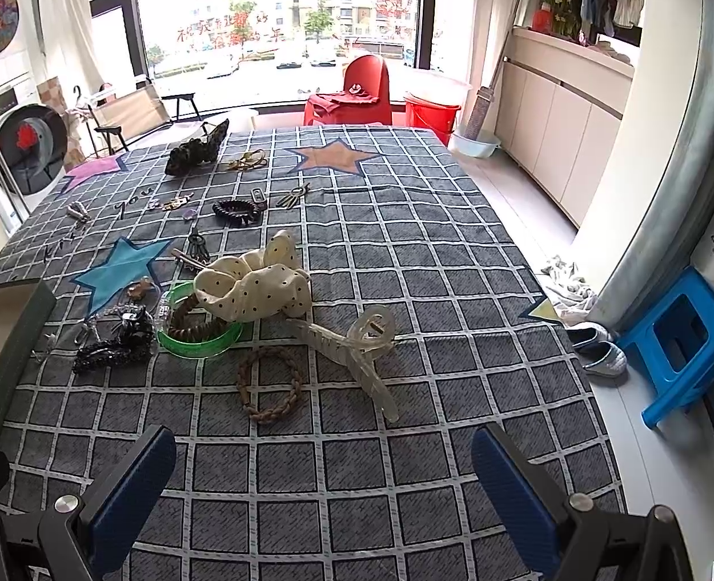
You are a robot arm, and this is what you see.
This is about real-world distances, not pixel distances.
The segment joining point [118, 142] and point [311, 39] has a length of 1265 millimeters.
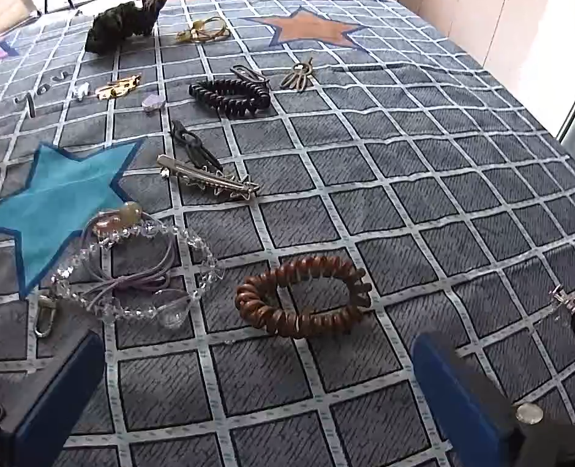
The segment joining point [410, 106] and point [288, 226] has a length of 182 millimeters.
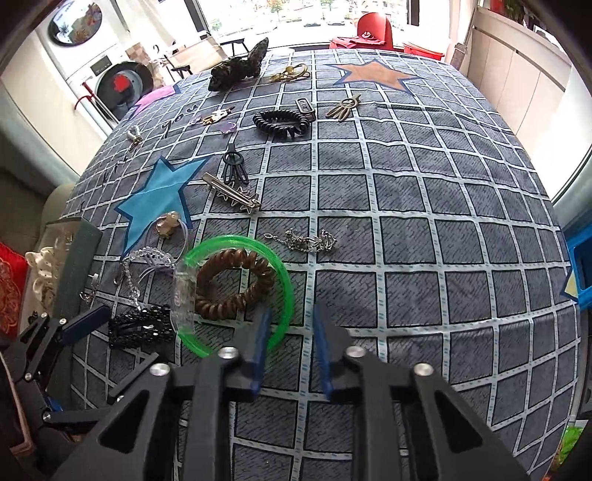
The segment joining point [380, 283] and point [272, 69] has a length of 385 millimeters.
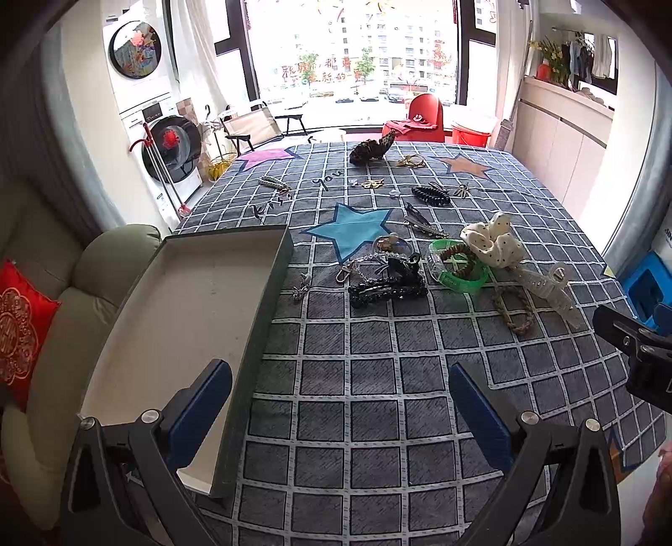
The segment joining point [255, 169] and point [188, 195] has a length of 1552 millimeters.
